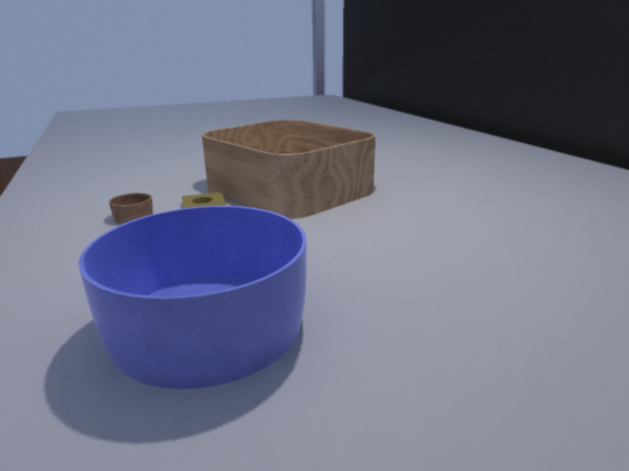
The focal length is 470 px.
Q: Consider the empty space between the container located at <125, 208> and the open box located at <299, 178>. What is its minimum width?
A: 86 millimetres.
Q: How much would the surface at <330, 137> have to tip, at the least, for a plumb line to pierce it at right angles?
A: 90°.
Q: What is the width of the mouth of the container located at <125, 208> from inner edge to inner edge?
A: 39 millimetres.
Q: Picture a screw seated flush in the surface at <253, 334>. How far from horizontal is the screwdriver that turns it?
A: 4°.
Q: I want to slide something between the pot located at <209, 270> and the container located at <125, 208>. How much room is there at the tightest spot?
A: 152 millimetres.
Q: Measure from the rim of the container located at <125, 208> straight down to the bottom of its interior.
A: 17 millimetres.
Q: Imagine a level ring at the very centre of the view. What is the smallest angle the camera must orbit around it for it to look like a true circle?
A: 67°.
